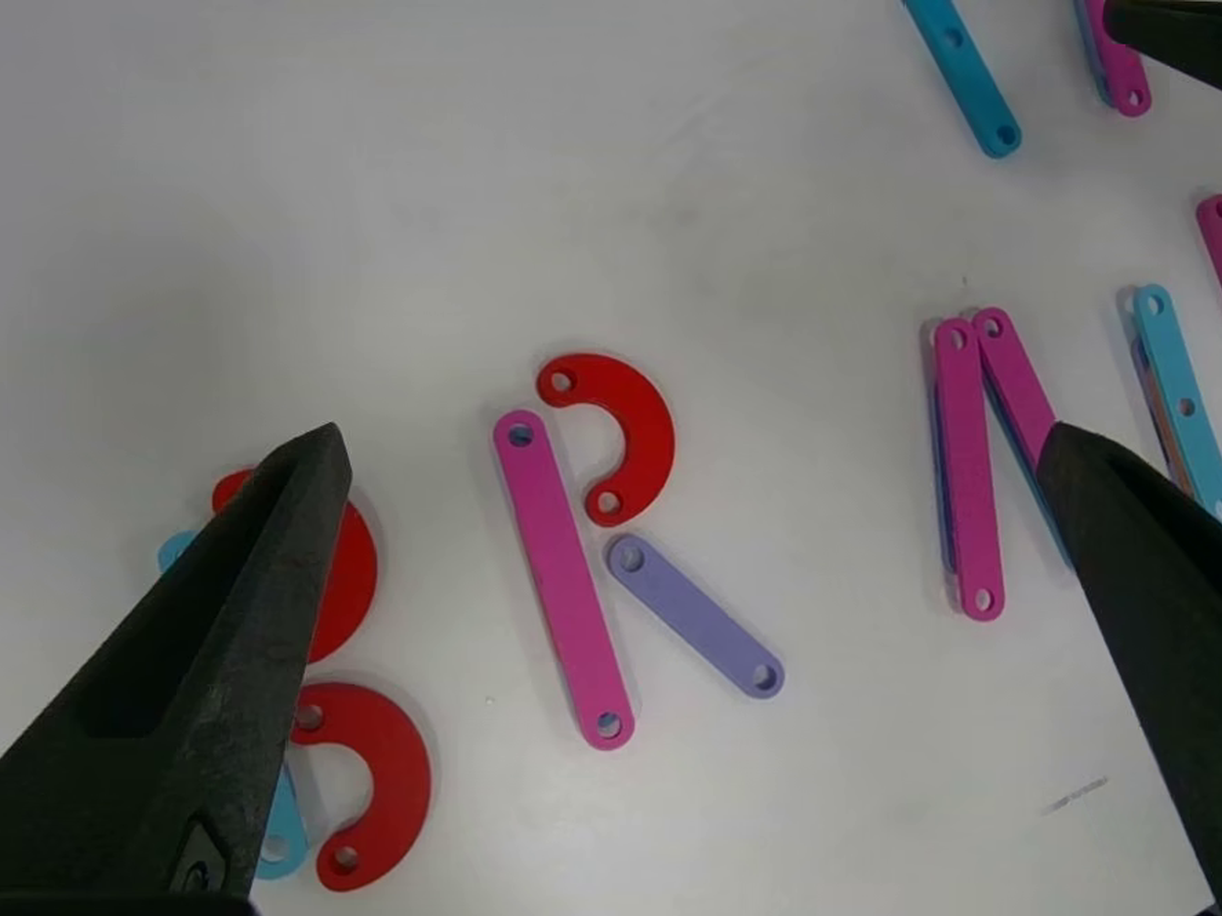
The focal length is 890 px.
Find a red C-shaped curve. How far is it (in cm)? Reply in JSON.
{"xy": [588, 377], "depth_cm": 34.9}
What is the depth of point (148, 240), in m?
0.321
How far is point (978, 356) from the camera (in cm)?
38.6
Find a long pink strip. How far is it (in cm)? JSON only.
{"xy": [967, 484], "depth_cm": 37.7}
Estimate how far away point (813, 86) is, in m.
0.395
